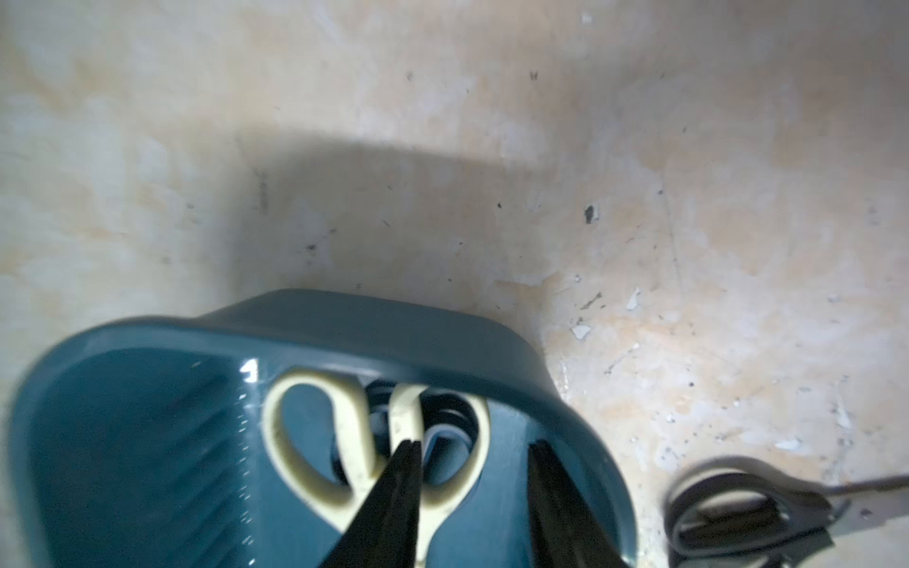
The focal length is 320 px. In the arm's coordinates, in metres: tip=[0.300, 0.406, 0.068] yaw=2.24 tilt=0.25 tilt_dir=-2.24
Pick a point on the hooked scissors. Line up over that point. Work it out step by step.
Hooked scissors: pixel (336, 501)
Where the gripper would land: (469, 376)
Error right in the picture: about -0.052 m
Error up in the picture: about -0.040 m
Picture right, in the arm's axes = (cos(yaw), sin(yaw)) = (cos(2.24), sin(2.24)) = (-0.620, 0.784)
Picture up, in the arm's axes = (-sin(yaw), cos(yaw)) = (-0.784, -0.620)
Move = error right * picture right + error up * picture up = -0.052 * (-0.620, 0.784) + (-0.040) * (-0.784, -0.620) = (0.064, -0.016) m
Target = tip + move = (0.300, 0.406) + (0.064, -0.016) = (0.364, 0.390) m
Length of the move = sqrt(0.064^2 + (-0.016)^2) = 0.066 m
Lined up to begin with (within 0.02 m)? 0.066 >= 0.02, so no
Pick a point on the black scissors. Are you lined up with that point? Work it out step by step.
Black scissors: pixel (740, 519)
Where the gripper would land: (469, 376)
Error right in the picture: about 0.129 m
Error up in the picture: about -0.065 m
Picture right, in the arm's axes = (cos(yaw), sin(yaw)) = (cos(2.24), sin(2.24)) = (-0.620, 0.784)
Picture up, in the arm's axes = (-sin(yaw), cos(yaw)) = (-0.784, -0.620)
Move = error right * picture right + error up * picture up = 0.129 * (-0.620, 0.784) + (-0.065) * (-0.784, -0.620) = (-0.029, 0.141) m
Target = tip + move = (0.300, 0.406) + (-0.029, 0.141) = (0.271, 0.547) m
Length of the move = sqrt((-0.029)^2 + 0.141^2) = 0.144 m
Lined up (within 0.02 m)? 0.144 >= 0.02, so no
